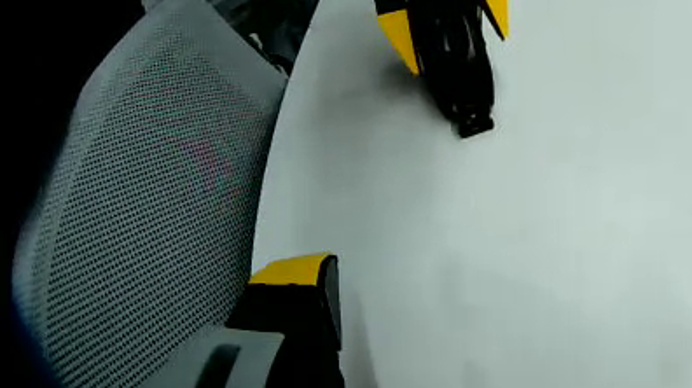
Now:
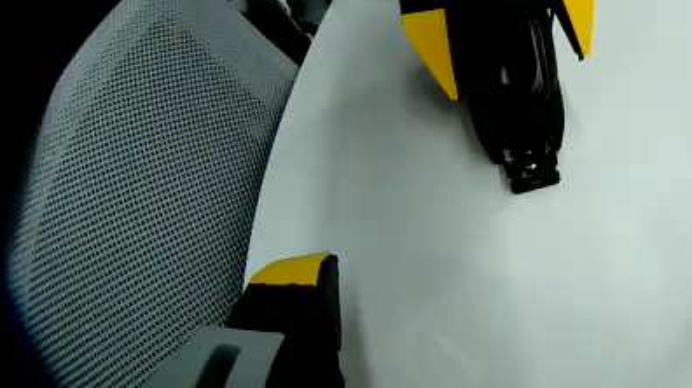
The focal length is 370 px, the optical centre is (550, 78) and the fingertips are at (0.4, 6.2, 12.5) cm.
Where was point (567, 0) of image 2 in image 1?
out of view
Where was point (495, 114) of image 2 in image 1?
[447, 79]
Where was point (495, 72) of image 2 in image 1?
[440, 41]
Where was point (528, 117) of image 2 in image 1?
[467, 81]
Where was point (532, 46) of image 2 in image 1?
[466, 31]
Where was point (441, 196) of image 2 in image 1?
[411, 150]
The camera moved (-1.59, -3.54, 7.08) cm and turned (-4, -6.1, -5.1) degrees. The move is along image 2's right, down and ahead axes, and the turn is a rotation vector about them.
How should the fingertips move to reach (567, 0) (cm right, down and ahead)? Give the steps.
Same point in image 1: out of view, so can't triangulate
Depth by eye ≈ 17.2 cm
Right of the camera = (x − centre x) × depth / focal length = (567 − 550) × 17.2 / 370 = 0.8 cm
Down from the camera = (y − centre y) × depth / focal length = (0 − 78) × 17.2 / 370 = -3.6 cm
Offset = (right, down, depth) − fingertips = (0.8, -3.6, 17.2) − (0.4, 6.2, 12.5) = (0.4, -9.8, 4.7) cm
Between the fingers? no
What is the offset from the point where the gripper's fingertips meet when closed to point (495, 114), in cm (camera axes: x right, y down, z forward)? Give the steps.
Same point in image 1: (447, 79)
Lens distortion: small
Corrected for the turn = (447, 79) rotated by (4, 6.1, 5.1) degrees = (490, 46)
Parallax in y = 46 − 114 = -68 px
Pixels from centre = 46 − 78 = -32 px
Depth = (focal length × move down − pixels from centre × move ahead) / parallax = (370 × (-3.54) − (-32) × 7.08) / (-68) = (-1309.8 − (-226.56)) / (-68) = -1083.24 / (-68) = 15.9 cm
Right of the camera = (x − centre x) × depth / focal length = (495 − 550) × 15.9 / 370 = -2.4 cm
Down from the camera = (y − centre y) × depth / focal length = (114 − 78) × 15.9 / 370 = 1.5 cm
Offset = (right, down, depth) − fingertips = (-2.4, 1.5, 15.9) − (0.4, 6.2, 12.5) = (-2.8, -4.7, 3.4) cm
Between the fingers? no
